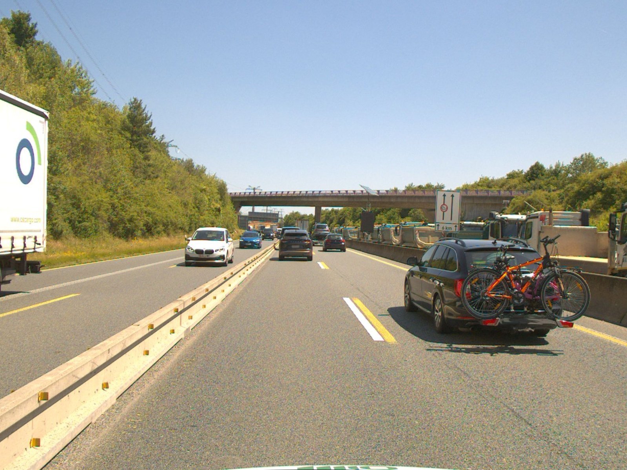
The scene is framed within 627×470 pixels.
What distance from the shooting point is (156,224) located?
5532cm

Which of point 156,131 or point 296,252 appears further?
point 156,131

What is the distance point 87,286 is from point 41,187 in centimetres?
324

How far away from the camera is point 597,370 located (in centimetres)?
726

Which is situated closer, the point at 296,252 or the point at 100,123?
the point at 296,252

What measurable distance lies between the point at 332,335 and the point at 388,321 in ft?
6.08

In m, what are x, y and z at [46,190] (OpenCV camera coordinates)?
(-6.21, -0.98, 14.73)

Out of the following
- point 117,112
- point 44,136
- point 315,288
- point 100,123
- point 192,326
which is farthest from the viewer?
point 117,112

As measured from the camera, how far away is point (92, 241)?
126ft

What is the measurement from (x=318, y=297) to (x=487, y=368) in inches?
308

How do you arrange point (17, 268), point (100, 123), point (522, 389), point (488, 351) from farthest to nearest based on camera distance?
point (100, 123), point (17, 268), point (488, 351), point (522, 389)

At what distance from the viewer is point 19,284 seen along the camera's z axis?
13.5 metres

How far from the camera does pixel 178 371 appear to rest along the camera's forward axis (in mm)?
6894

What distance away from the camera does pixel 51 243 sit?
15.1 metres

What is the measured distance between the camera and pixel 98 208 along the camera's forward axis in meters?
41.1

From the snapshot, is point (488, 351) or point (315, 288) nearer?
point (488, 351)

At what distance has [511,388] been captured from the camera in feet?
20.8

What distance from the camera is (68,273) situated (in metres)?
21.1

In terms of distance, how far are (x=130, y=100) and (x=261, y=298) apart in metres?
56.3

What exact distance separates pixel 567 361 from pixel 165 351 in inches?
191

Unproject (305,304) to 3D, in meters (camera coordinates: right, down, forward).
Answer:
(-0.18, 1.39, 13.24)

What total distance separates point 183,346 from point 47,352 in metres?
1.64

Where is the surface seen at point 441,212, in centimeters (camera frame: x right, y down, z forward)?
(643, -108, 3185)
